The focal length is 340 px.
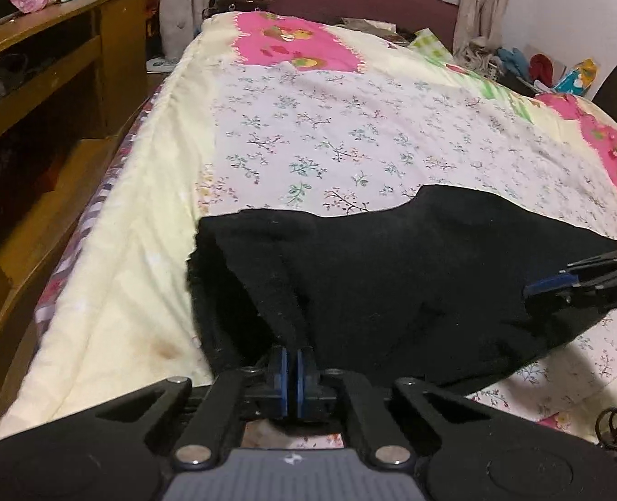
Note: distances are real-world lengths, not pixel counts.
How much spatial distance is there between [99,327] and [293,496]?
0.585 feet

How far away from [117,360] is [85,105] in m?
0.992

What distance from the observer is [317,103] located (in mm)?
542

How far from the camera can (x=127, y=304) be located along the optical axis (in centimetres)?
19.8

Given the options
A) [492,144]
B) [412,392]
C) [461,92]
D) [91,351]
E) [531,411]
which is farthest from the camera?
[461,92]

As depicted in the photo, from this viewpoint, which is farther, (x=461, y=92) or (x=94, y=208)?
(x=461, y=92)

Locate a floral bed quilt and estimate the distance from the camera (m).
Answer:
[334,132], 0.484 m

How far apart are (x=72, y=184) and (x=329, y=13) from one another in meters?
1.772

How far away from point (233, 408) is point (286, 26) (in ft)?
3.411

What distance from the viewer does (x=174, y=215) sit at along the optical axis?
292mm

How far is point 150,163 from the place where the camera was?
1.104 feet

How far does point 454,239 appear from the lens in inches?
12.85

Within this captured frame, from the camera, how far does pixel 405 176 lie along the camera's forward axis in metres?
0.443

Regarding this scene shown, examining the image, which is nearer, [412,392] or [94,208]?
[412,392]

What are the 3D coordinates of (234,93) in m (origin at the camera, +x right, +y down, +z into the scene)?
(-0.120, -0.263, 0.514)

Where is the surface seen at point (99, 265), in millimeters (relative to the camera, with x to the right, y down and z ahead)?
(-151, 9, 212)

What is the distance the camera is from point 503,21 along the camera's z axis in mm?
1701

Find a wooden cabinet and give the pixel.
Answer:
[16,140]

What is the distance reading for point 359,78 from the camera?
0.676 metres
